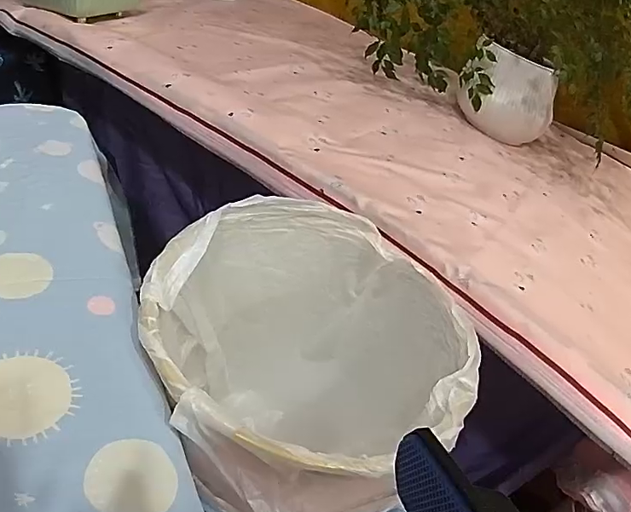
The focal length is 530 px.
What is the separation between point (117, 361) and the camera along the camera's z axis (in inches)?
11.90

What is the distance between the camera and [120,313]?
33.5 cm

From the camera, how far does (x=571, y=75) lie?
0.579 meters

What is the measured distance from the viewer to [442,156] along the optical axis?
2.085 ft

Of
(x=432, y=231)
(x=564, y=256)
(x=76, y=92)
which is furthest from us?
(x=76, y=92)

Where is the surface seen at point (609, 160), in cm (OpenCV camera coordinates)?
(55.8, -18.0, 86.7)

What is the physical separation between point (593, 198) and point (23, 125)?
2.522ft

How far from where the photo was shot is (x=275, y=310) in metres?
0.505

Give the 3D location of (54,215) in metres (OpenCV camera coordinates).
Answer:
(-0.212, -0.036, 0.397)

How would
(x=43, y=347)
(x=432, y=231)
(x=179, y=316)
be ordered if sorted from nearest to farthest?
(x=43, y=347), (x=179, y=316), (x=432, y=231)

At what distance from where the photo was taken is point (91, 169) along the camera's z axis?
0.473 meters

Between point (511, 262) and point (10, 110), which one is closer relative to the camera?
point (511, 262)

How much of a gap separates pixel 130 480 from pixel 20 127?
43.5 cm

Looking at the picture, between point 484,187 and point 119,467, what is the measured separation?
0.499 m

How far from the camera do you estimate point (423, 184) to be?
549 millimetres

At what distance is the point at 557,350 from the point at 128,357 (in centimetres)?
32.3

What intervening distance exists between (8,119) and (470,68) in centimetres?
62.3

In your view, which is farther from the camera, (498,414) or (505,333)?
(498,414)

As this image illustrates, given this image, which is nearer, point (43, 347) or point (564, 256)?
point (43, 347)

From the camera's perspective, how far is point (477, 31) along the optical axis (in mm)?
750

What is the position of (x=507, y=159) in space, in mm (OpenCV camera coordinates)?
(278, -136, 710)

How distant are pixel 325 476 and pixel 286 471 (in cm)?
2.3

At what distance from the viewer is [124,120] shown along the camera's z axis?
2.784 ft
